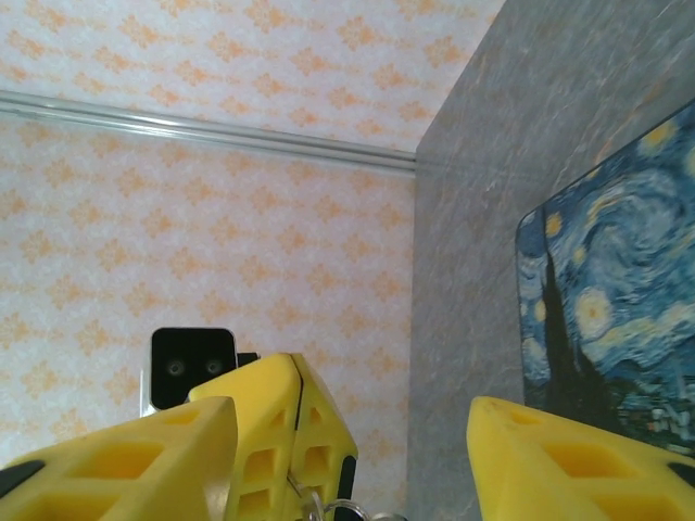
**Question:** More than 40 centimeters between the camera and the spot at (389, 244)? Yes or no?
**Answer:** yes

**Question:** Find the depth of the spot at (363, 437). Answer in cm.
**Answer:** around 72.7 centimeters

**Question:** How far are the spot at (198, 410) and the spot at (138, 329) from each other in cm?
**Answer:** around 72.1 centimeters

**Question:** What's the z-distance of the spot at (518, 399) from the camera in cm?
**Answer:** around 37.3 centimeters

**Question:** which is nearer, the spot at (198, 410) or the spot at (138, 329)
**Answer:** the spot at (198, 410)

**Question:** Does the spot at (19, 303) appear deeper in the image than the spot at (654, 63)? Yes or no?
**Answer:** yes

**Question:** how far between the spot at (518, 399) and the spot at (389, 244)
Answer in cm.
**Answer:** around 48.8 centimeters

